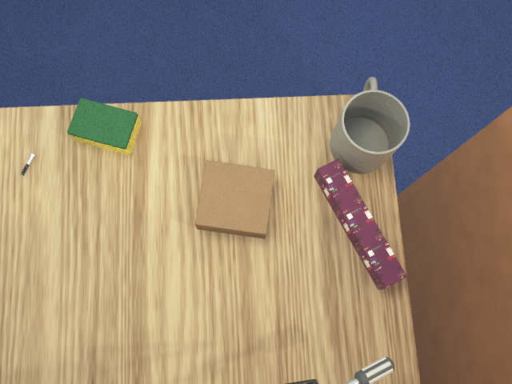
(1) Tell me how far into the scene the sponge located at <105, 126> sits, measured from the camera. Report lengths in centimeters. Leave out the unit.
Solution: 72
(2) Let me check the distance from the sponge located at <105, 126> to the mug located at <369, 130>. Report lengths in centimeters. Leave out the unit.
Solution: 39
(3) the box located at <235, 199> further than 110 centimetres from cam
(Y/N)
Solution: N.
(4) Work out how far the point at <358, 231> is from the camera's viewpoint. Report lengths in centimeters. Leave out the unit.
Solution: 69
